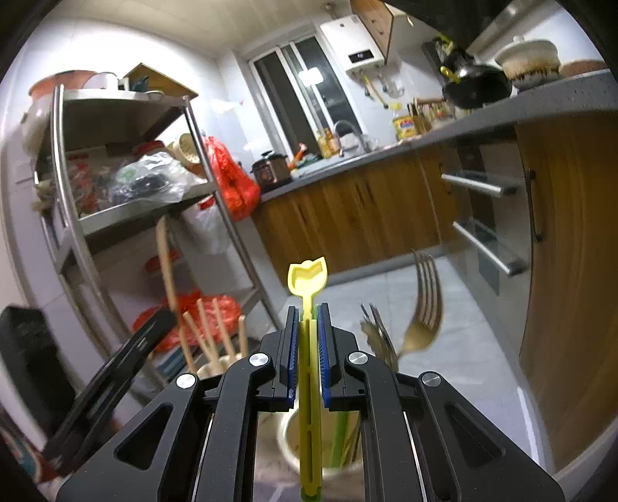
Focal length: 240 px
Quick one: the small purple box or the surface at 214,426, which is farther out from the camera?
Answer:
small purple box not found
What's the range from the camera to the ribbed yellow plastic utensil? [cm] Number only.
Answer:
12.7
